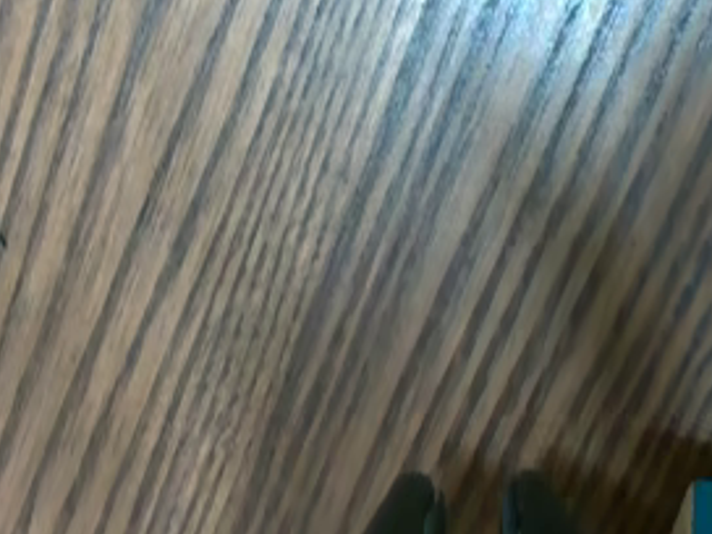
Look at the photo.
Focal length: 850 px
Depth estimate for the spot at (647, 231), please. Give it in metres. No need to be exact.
0.09 m.

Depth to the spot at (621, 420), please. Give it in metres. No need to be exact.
0.10 m.

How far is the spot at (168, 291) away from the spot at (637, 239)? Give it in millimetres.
61 mm.

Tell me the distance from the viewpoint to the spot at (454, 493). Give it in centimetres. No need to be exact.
11 cm.

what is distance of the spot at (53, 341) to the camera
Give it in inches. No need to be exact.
5 in.

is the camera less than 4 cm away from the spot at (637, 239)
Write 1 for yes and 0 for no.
0

